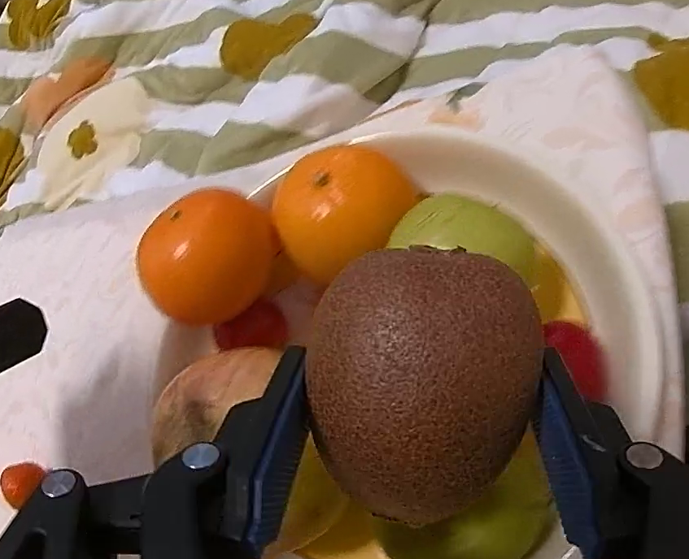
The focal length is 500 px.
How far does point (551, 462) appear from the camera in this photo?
0.087m

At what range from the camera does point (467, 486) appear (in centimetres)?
9.5

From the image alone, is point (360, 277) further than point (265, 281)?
No

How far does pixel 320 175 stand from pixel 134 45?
0.854 metres

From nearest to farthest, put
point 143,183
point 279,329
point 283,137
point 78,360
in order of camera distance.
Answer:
1. point 279,329
2. point 78,360
3. point 283,137
4. point 143,183

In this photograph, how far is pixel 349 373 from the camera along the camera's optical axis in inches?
3.79

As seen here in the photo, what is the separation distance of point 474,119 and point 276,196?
0.111 m

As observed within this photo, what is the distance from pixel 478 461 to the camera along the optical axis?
0.093m

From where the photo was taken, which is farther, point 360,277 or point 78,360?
point 78,360

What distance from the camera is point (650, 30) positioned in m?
0.405

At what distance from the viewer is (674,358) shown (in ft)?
0.452

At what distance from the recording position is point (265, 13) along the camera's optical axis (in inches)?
28.92

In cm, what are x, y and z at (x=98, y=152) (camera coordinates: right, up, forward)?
(-41.1, 19.6, 73.3)

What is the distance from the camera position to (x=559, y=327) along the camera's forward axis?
0.151m

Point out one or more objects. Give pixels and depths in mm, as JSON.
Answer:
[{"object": "crowded bowl", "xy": [621, 249], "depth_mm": 146}]

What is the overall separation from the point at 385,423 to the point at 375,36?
0.538m

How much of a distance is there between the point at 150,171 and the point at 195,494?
634 mm

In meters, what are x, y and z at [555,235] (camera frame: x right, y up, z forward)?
(0.079, 0.016, 0.176)
